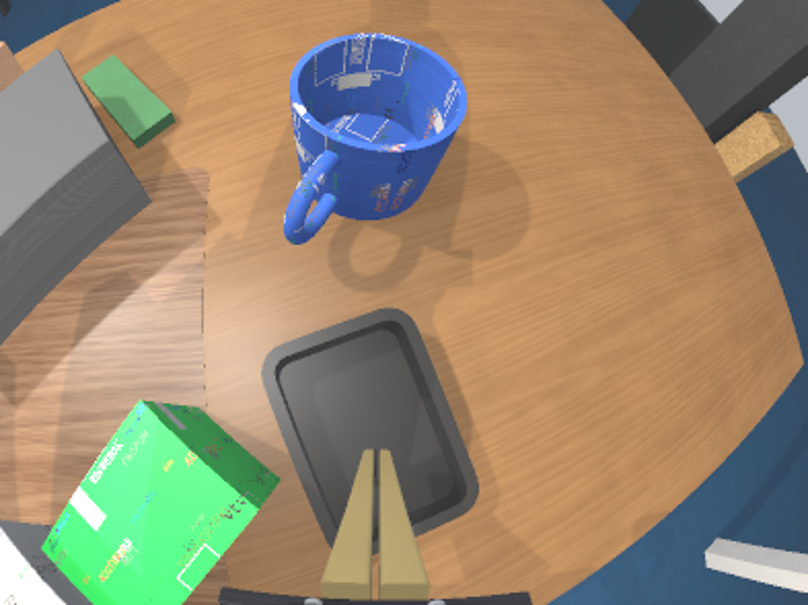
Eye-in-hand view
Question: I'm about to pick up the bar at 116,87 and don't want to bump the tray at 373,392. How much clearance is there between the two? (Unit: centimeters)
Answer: 19

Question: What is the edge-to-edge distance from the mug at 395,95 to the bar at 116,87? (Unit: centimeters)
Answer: 10

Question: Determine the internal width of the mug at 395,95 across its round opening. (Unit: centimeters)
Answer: 8

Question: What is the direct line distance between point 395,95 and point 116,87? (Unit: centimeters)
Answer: 22

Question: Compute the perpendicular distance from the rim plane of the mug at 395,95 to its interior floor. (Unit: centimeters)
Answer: 7

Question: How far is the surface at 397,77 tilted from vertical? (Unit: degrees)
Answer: 2

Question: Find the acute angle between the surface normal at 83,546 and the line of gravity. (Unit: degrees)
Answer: 0

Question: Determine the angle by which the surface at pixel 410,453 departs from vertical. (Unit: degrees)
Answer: 90

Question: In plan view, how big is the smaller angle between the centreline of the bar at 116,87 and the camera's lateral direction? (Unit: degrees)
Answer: 44

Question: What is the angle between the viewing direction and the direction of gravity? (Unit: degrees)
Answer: 20

